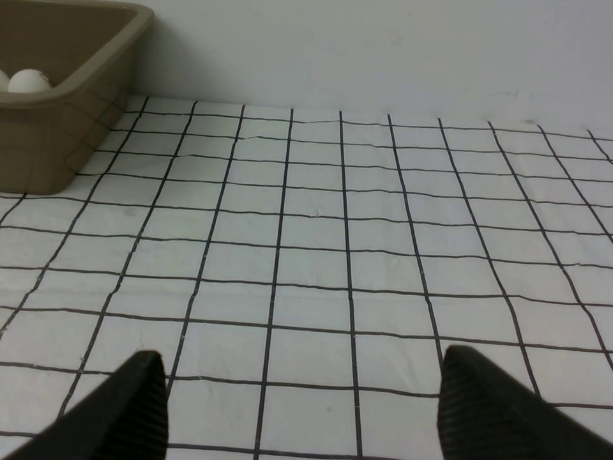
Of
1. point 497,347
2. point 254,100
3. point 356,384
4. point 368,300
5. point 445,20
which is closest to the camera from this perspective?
point 356,384

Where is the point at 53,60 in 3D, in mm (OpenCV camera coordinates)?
(-239, -161, 546)

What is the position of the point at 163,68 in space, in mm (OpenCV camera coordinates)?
(-140, -158, 569)

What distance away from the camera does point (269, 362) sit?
12.09 inches

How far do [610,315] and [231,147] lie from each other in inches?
12.47

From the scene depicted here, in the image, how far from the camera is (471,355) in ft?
0.361

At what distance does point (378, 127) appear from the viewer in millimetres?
558

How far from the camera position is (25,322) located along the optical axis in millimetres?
320

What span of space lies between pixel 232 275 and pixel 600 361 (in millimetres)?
216

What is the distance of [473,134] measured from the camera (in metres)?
0.553

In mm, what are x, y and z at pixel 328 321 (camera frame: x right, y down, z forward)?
(13, 53, 335)

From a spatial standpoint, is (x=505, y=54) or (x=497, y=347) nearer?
(x=497, y=347)

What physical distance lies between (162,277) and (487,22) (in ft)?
1.210

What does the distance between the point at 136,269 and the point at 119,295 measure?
25mm

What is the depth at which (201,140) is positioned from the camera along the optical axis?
0.518 metres

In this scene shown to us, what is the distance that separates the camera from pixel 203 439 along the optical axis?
266 millimetres

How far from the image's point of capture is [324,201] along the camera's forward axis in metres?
0.445

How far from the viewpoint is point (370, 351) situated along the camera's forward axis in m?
0.319

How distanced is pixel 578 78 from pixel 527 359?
336 millimetres

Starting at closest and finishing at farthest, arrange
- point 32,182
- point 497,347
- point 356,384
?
point 356,384
point 497,347
point 32,182

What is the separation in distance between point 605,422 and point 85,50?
19.91 inches

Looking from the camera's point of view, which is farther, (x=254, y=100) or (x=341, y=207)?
(x=254, y=100)

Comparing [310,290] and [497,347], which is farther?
[310,290]
